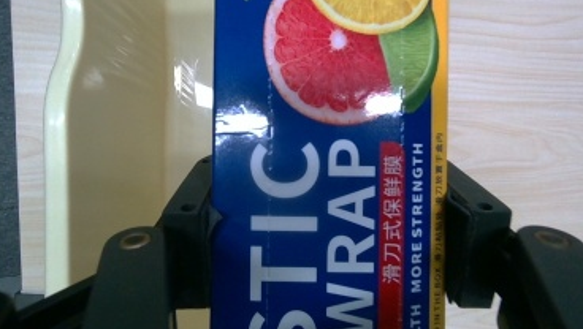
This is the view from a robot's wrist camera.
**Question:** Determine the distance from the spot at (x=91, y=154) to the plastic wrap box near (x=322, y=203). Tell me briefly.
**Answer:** approx 5.4 inches

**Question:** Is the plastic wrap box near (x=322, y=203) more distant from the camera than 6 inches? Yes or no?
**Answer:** no

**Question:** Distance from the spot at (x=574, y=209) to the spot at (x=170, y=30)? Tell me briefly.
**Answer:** They're about 17.1 inches apart.

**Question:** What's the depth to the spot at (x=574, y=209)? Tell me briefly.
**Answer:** 14.2 inches or so.

